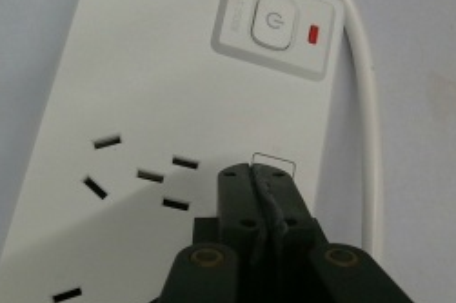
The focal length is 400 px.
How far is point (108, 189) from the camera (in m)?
0.114
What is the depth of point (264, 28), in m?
0.127
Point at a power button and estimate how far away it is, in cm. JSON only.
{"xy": [275, 9], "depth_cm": 12.9}
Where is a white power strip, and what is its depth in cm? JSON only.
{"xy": [193, 87], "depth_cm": 12.3}
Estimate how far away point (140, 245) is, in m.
0.113
